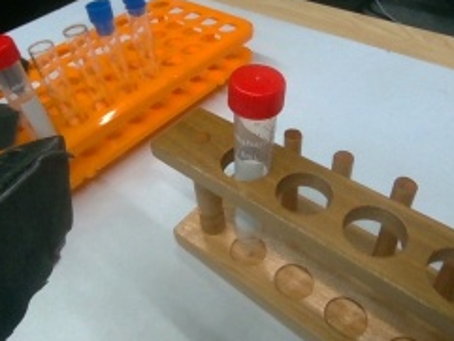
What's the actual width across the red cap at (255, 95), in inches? Around 0.8 inches across.
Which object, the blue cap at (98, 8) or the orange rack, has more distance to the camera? The orange rack is deeper.
